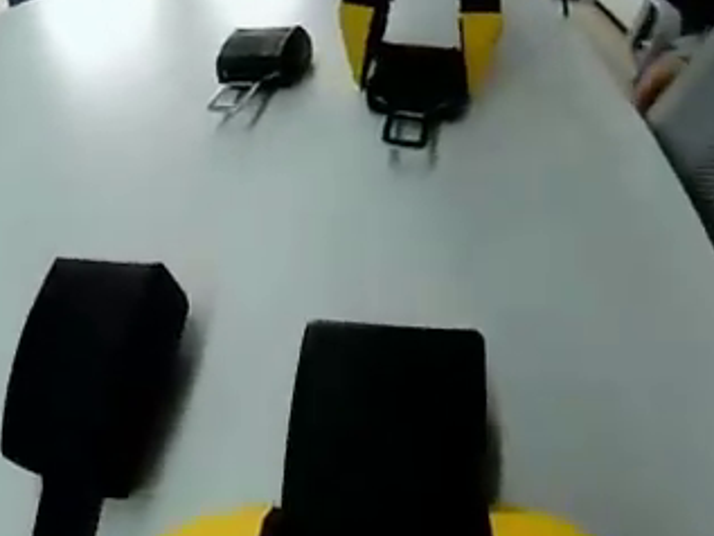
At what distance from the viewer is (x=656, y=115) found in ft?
0.807

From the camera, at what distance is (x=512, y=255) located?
17.2 cm

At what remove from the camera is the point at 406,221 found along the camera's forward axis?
0.184 metres

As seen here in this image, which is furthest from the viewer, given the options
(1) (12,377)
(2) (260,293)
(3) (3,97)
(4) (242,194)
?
(3) (3,97)

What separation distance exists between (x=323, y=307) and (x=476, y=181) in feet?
0.294

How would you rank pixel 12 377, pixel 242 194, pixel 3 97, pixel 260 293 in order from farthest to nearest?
pixel 3 97 → pixel 242 194 → pixel 260 293 → pixel 12 377

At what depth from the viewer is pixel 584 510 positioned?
113 millimetres

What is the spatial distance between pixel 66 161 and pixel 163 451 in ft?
0.588

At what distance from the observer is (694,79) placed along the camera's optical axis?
212mm

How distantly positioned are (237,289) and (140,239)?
0.053 meters

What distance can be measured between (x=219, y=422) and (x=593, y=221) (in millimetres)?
164

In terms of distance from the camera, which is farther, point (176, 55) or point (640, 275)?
point (176, 55)

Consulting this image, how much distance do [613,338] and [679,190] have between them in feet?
0.357

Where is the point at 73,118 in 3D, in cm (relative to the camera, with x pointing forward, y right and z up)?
(25.2, -17.9, 9.5)

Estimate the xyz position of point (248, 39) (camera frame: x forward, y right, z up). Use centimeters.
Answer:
(25.6, -6.5, 13.6)

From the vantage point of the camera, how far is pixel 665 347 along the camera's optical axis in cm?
14.4

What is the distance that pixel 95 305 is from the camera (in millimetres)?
128

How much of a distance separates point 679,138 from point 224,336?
0.268 m

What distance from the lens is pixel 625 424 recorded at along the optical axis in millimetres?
128

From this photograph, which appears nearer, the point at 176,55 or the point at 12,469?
the point at 12,469

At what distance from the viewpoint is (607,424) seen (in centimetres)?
12.9

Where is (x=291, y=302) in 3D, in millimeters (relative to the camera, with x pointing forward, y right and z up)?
(161, -22, -12)
